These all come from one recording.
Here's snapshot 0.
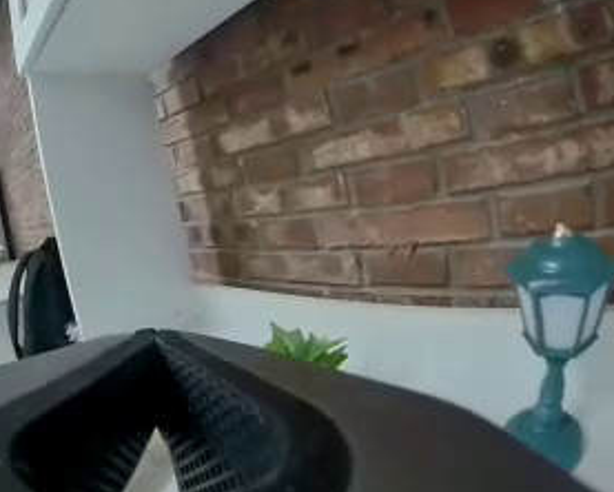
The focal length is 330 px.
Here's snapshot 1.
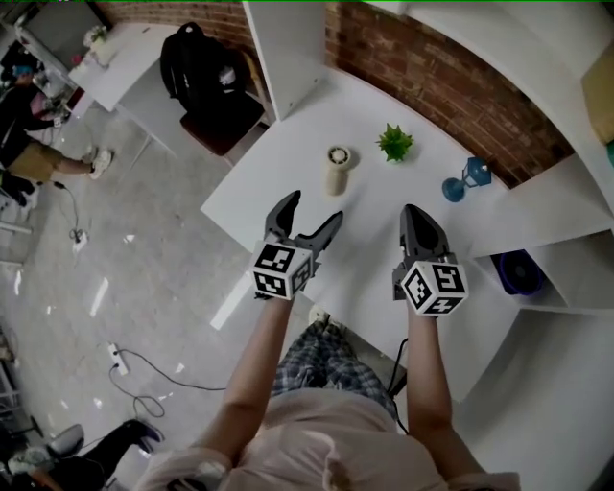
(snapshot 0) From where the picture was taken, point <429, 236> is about 0.482 meters away.
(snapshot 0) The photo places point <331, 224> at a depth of 0.550 meters.
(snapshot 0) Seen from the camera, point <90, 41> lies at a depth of 0.346 meters.
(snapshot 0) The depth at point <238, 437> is 0.081 meters.
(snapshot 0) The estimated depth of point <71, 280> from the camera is 0.443 meters.
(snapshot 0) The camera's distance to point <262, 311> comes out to 0.559 meters.
